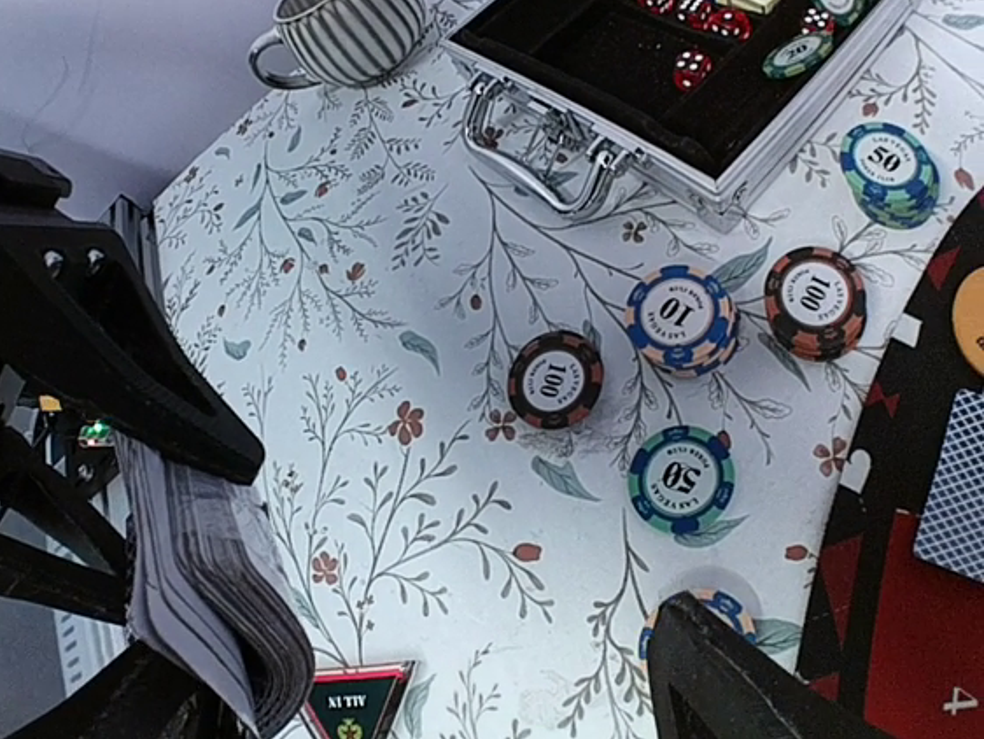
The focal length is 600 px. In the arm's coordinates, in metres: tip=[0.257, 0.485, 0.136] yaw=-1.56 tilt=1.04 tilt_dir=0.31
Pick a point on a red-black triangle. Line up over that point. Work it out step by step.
Red-black triangle: pixel (351, 708)
Going straight down, the gripper lands at: (597, 633)
Error right in the image: about -0.103 m
Error up in the image: about -0.027 m
Image right, in the arm's axes = (cos(yaw), sin(yaw)) = (cos(-1.56), sin(-1.56)) = (0.011, -1.000)
Image up, in the arm's axes = (-sin(yaw), cos(yaw)) = (1.000, 0.011)
Move = error right * image right + error up * image up = -0.103 * (0.011, -1.000) + (-0.027) * (1.000, 0.011) = (-0.028, 0.103) m
Goal = tip + move = (0.257, 0.485) + (-0.028, 0.103) = (0.229, 0.588) m
Distance to move = sqrt((-0.028)^2 + 0.103^2) = 0.107 m
Already lined up (within 0.02 m)? 0.107 >= 0.02, so no
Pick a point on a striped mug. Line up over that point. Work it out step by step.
Striped mug: pixel (351, 16)
Going straight down, the gripper lands at: (597, 633)
Error right in the image: about -0.078 m
Error up in the image: about 0.346 m
Image right, in the arm's axes = (cos(yaw), sin(yaw)) = (cos(-1.56), sin(-1.56)) = (0.011, -1.000)
Image up, in the arm's axes = (-sin(yaw), cos(yaw)) = (1.000, 0.011)
Move = error right * image right + error up * image up = -0.078 * (0.011, -1.000) + 0.346 * (1.000, 0.011) = (0.345, 0.082) m
Goal = tip + move = (0.257, 0.485) + (0.345, 0.082) = (0.602, 0.567) m
Distance to move = sqrt(0.345^2 + 0.082^2) = 0.355 m
Already lined up (within 0.02 m)? 0.355 >= 0.02, so no
